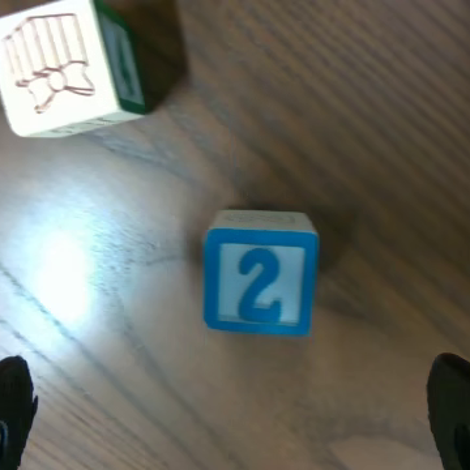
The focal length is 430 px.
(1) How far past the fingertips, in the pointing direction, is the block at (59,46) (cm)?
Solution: 4.4
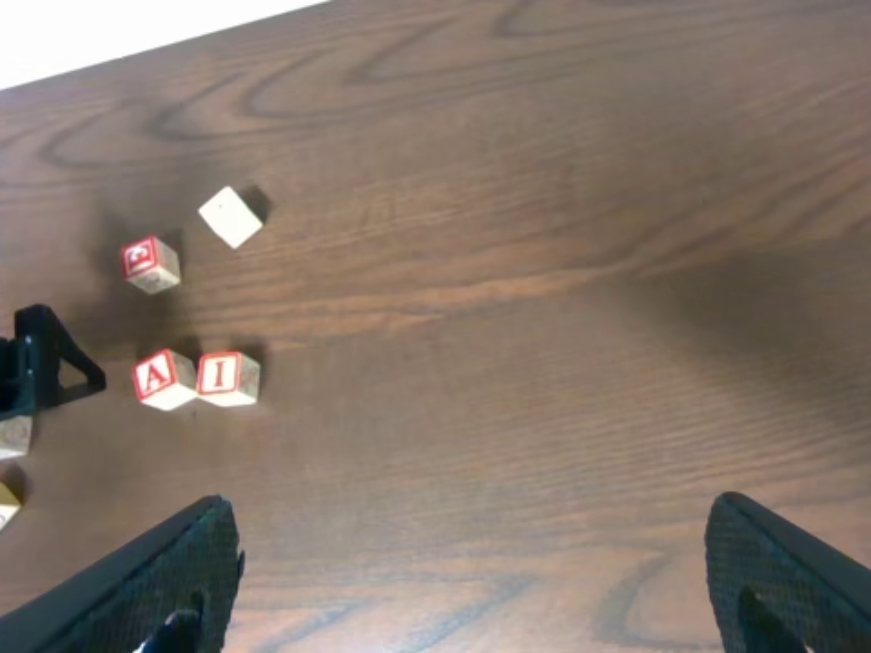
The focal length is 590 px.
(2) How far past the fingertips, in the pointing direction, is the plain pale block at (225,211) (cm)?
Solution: 37.8
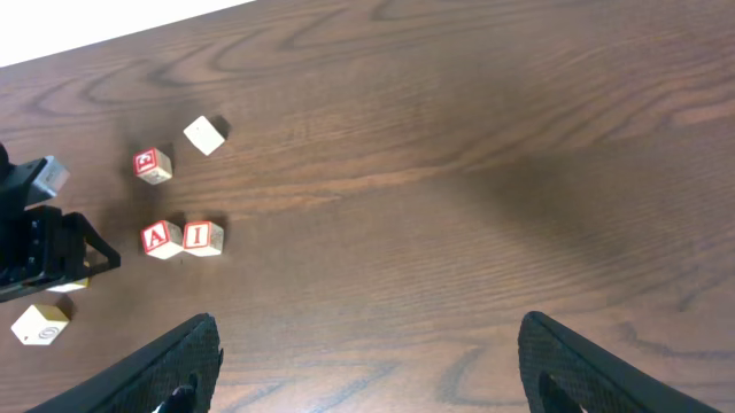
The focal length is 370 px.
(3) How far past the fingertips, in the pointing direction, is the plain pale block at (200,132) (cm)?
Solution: 37.3
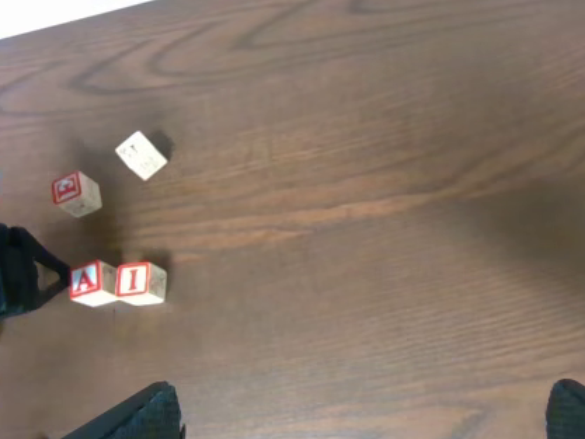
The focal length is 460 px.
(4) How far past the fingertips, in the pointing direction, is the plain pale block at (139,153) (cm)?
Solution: 36.6
